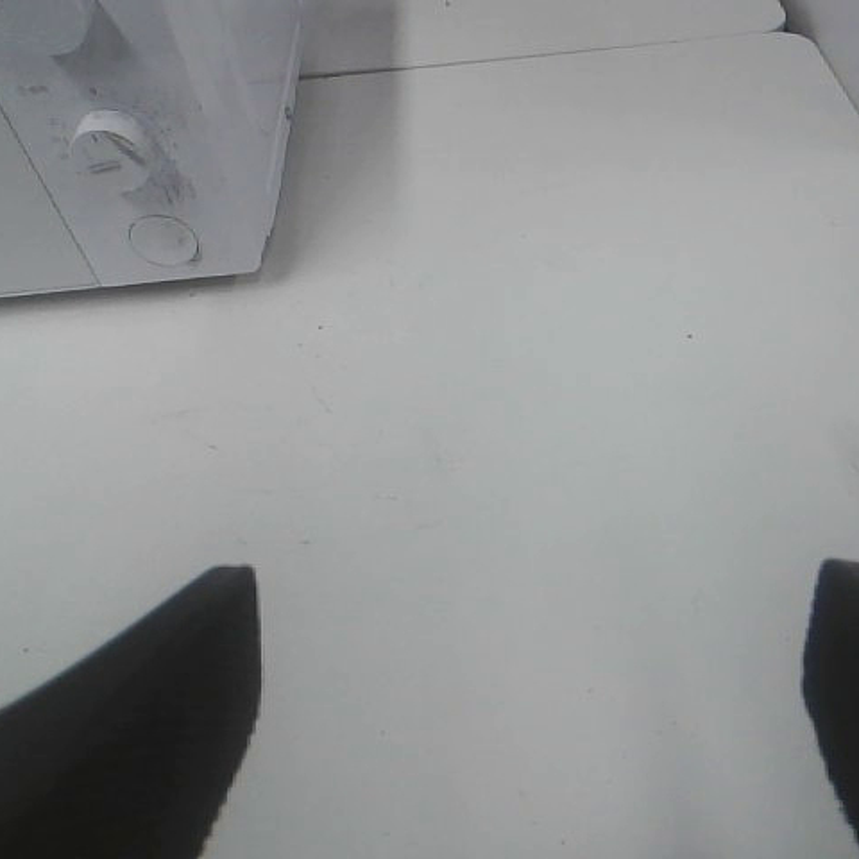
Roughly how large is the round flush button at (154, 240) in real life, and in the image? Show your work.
Actual size ≈ 3.6 cm
Edges: (129, 240), (197, 240)
Size in pixels = 197 - 129 = 68 px
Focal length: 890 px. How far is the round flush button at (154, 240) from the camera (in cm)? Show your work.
Depth = focal length * actual size / size in pixels = 890 * 3.6 / 68 = 47.1 cm
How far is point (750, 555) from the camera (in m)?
0.391
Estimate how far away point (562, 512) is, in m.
0.412
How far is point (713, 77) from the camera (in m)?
0.658
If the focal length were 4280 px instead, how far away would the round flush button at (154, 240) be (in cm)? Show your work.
Depth = focal length * actual size / size in pixels = 4280 * 3.6 / 68 = 226.6 cm
